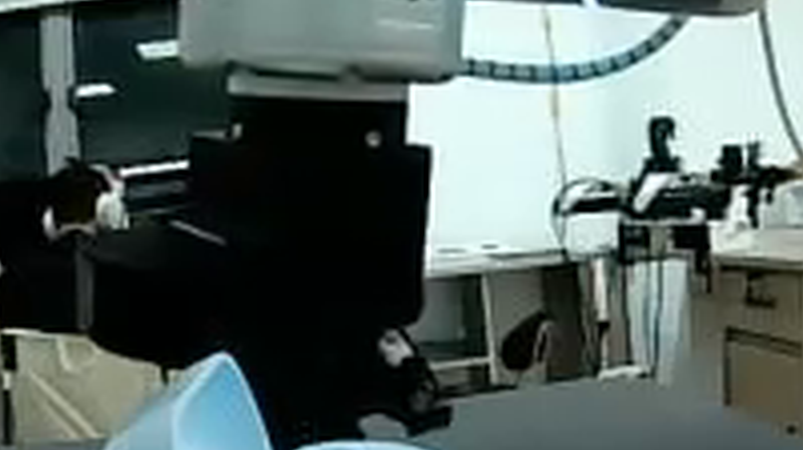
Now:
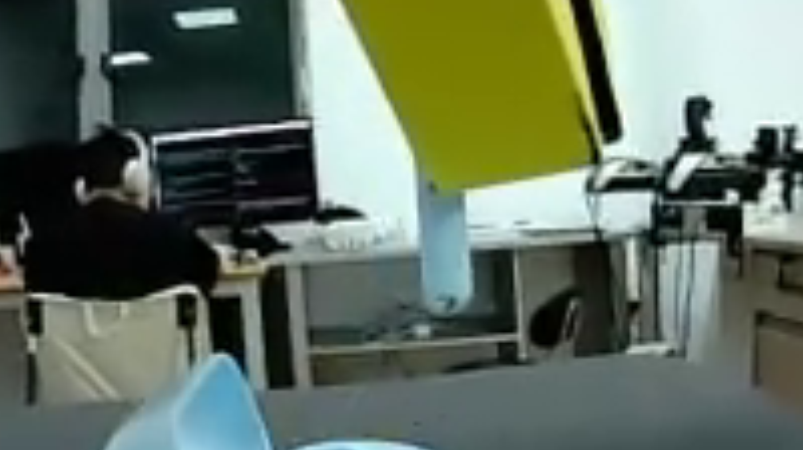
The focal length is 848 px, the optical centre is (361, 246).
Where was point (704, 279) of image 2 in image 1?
[673, 297]
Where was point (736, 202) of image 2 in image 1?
[702, 220]
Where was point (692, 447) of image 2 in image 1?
out of view
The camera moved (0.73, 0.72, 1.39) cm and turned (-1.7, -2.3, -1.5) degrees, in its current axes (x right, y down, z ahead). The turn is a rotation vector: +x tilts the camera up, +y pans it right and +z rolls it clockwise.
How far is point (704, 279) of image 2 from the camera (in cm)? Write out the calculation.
Same point in image 1: (673, 297)
Lens distortion: too large to triangulate
Depth: about 218.5 cm
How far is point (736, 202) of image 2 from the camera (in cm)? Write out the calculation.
Same point in image 1: (702, 220)
Lens distortion: too large to triangulate
Depth: about 197.2 cm
